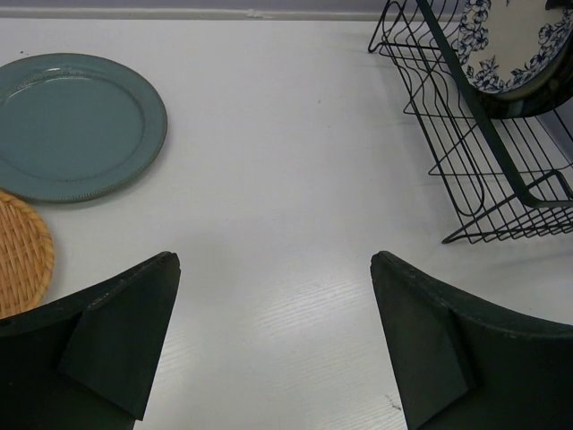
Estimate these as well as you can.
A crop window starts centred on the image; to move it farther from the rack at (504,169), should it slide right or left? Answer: left
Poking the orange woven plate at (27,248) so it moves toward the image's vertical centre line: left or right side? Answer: left
